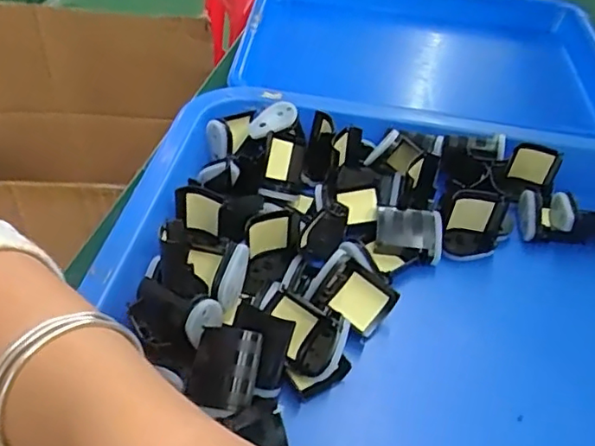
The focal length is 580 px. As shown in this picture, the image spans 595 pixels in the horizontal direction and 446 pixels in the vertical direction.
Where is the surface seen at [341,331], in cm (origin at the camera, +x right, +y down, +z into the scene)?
(2.2, 5.5, 29.5)

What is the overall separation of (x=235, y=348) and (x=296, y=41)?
0.466 m

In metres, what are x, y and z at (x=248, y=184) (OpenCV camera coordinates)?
(-0.031, -0.025, 0.374)

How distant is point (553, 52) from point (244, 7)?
0.823 metres

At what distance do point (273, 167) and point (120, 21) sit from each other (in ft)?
2.126

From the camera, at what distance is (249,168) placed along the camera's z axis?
0.374 m

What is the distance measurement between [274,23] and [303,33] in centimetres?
3.6

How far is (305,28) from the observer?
640 millimetres

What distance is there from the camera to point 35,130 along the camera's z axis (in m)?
0.985

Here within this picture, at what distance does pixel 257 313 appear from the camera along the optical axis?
279 mm

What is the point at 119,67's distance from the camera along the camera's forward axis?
0.953 meters

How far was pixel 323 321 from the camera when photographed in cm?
29.9

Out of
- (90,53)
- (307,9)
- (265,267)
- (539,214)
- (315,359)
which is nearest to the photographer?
(315,359)

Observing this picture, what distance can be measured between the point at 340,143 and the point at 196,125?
0.102 metres

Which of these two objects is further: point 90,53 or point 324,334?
point 90,53

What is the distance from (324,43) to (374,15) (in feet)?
0.200

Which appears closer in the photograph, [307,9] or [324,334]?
[324,334]

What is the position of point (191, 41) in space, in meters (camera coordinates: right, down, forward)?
(-0.170, -0.293, 0.936)

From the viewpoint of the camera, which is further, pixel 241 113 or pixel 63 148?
pixel 63 148

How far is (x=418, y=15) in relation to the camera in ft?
2.044

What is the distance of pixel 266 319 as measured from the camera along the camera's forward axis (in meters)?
0.276

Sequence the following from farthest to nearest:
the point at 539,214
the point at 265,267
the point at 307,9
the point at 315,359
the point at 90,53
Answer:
the point at 90,53 → the point at 307,9 → the point at 539,214 → the point at 265,267 → the point at 315,359

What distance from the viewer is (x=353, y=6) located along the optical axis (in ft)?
2.038
